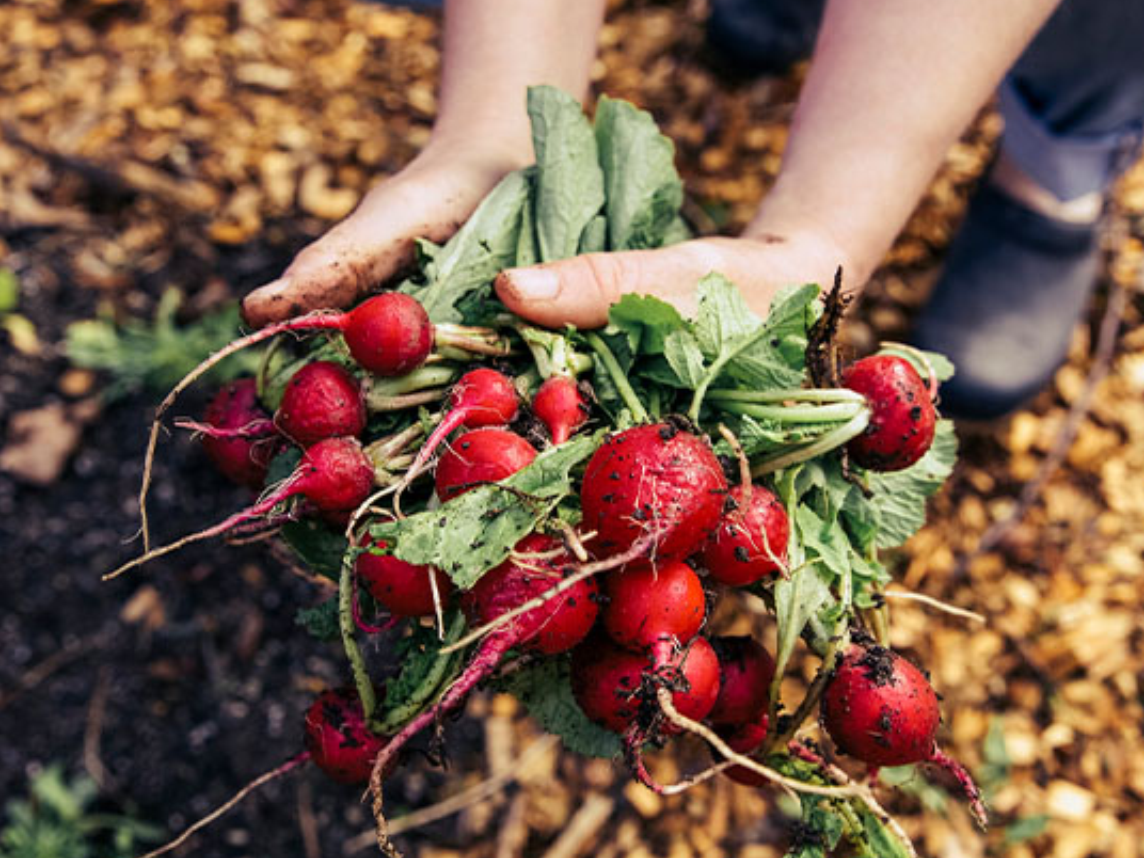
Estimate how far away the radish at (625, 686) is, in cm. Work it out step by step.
Edge pixels: (573, 688), (719, 684)
Physical size ≈ 3.6 cm
Size in the image = √((719 − 573)² + (688 − 684)²) = 146 px
Focal length ≈ 1640 px
Depth = focal length × physical size / size in the image = 1640 × 3.6 / 146 = 40.4 cm
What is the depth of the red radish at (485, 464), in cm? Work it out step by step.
Edge pixels: (434, 487), (537, 450)
Physical size ≈ 2.7 cm
Size in the image = √((537 − 434)² + (487 − 450)²) = 109 px
Depth = focal length × physical size / size in the image = 1640 × 2.7 / 109 = 40.6 cm
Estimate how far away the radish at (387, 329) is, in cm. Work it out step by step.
Edge pixels: (341, 331), (433, 331)
Physical size ≈ 2.4 cm
Size in the image = 433 − 341 = 92 px
Depth = focal length × physical size / size in the image = 1640 × 2.4 / 92 = 42.8 cm
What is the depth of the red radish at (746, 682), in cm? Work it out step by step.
Edge pixels: (741, 636), (741, 726)
Physical size ≈ 2.4 cm
Size in the image = 726 − 636 = 90 px
Depth = focal length × physical size / size in the image = 1640 × 2.4 / 90 = 43.7 cm
